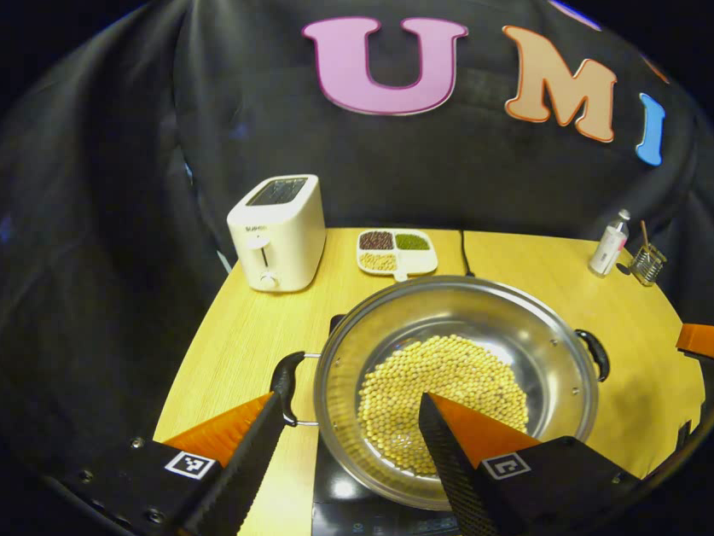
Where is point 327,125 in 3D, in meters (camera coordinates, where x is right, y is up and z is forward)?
(-0.055, 0.321, 0.468)

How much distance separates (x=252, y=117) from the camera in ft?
1.492

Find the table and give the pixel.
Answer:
(539, 270)

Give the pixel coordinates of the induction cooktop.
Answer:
(360, 505)

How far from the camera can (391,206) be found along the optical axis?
22.92 inches

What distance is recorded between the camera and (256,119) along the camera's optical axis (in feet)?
1.508

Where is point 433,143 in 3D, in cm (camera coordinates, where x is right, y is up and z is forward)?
(15.2, 28.1, 47.7)

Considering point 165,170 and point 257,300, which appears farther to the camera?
point 165,170

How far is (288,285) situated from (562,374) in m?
0.391

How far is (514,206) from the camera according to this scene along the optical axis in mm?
547

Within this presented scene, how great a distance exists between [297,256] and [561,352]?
367 millimetres

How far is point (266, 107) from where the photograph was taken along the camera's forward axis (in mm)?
442

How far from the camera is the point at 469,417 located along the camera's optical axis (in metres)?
0.101

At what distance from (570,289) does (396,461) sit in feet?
1.608

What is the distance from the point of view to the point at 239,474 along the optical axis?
6.0cm

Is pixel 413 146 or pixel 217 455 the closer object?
pixel 217 455

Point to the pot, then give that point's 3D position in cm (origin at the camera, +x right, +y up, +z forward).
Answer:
(458, 386), at (9.9, -12.8, 22.8)

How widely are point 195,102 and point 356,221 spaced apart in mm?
498

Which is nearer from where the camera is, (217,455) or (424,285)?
(217,455)

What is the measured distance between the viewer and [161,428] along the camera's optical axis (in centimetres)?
20.3
